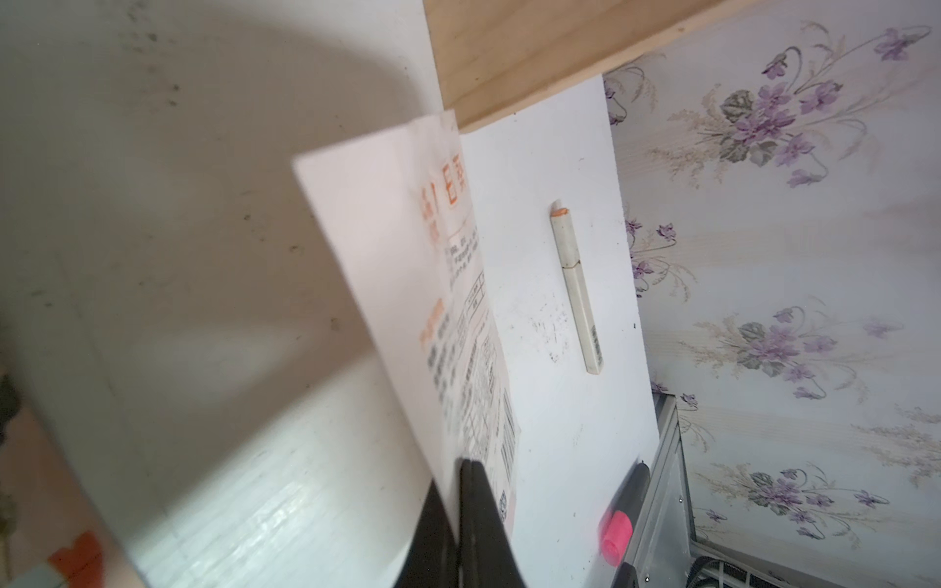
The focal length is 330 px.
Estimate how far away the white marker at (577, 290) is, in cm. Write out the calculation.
Real size ~ 13.4 cm
Edge pixels: (556, 200), (597, 374)
Apparent size = sqrt((597 - 556)**2 + (374 - 200)**2) = 179 px
Depth = focal length * real size / apparent size = 330 * 13.4 / 179 = 24.7 cm
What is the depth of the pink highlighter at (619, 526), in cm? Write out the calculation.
Real size ~ 10.4 cm
Edge pixels: (607, 562), (642, 462)
Apparent size = sqrt((642 - 607)**2 + (562 - 462)**2) = 106 px
Depth = focal length * real size / apparent size = 330 * 10.4 / 106 = 32.4 cm
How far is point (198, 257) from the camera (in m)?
0.095
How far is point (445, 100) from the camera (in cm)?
15.9
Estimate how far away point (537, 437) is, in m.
0.221
